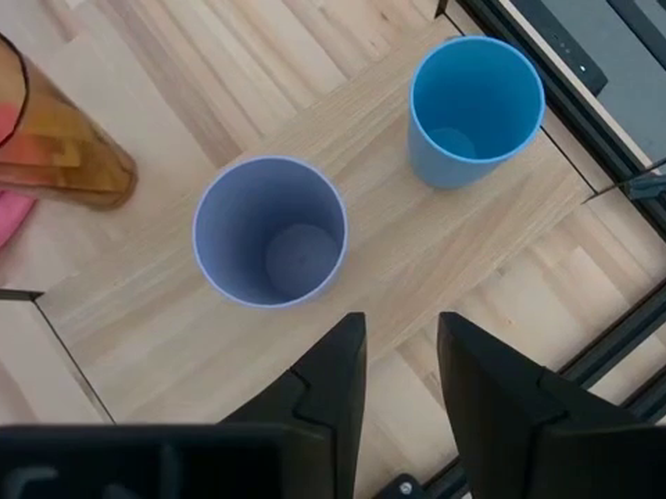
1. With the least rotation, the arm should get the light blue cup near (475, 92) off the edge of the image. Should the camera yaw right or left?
Left.
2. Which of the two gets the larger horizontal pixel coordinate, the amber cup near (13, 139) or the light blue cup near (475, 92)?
The light blue cup.
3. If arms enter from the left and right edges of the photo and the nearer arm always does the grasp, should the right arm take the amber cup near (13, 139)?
No.
